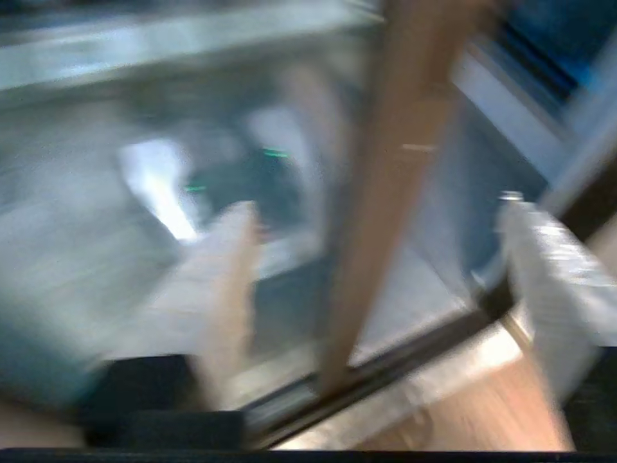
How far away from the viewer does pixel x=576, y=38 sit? 1.40 m
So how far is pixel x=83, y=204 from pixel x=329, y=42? 1.34 m
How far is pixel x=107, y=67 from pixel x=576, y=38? 1.78 m
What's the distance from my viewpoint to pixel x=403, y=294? 1.34 m
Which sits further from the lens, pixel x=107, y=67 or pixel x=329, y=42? Pixel x=329, y=42
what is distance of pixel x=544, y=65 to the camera 1.49 m
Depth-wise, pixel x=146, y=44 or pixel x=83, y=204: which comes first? Pixel x=83, y=204
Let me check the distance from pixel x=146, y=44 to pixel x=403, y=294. 1.40 m
